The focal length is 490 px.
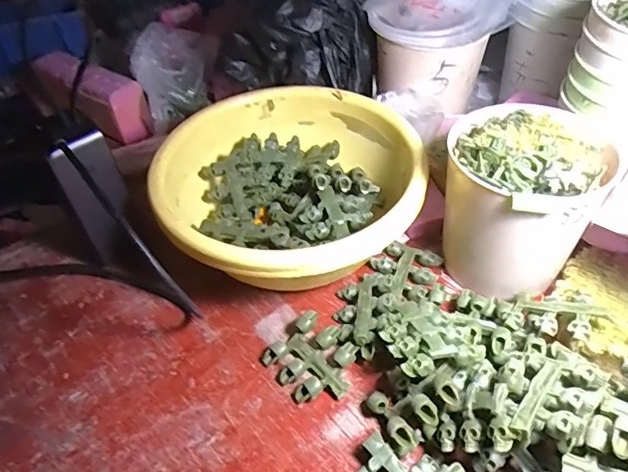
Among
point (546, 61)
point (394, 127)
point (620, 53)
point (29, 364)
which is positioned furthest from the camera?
point (546, 61)

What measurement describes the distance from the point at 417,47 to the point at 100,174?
30.9cm

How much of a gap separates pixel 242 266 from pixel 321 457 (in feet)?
0.453

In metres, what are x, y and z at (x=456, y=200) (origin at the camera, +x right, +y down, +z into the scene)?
(0.110, -0.027, 0.374)

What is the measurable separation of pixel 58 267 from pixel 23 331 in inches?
2.48

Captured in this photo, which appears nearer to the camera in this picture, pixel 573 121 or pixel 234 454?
pixel 234 454

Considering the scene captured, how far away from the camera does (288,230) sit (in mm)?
444

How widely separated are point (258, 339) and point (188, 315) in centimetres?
6.2

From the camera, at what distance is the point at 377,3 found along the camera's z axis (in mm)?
487

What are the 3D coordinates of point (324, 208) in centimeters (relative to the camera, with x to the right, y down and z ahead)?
(0.9, -2.3, 41.7)

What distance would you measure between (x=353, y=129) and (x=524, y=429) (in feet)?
1.014

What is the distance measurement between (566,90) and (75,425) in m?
0.449

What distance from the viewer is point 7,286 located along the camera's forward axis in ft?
1.378

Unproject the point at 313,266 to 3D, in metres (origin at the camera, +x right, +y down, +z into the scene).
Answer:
(0.000, 0.021, 0.346)

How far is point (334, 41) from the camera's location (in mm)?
507

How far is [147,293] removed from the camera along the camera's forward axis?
16.86 inches

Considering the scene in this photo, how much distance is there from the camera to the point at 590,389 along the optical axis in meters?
0.281

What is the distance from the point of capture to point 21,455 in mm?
329

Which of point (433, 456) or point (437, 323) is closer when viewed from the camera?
point (433, 456)

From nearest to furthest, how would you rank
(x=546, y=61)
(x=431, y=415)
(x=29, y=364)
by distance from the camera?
(x=431, y=415) < (x=29, y=364) < (x=546, y=61)

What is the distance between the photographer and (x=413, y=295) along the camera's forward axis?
0.403 metres

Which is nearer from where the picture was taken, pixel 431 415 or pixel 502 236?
pixel 431 415

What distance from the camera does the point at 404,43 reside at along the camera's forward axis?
46.7 cm
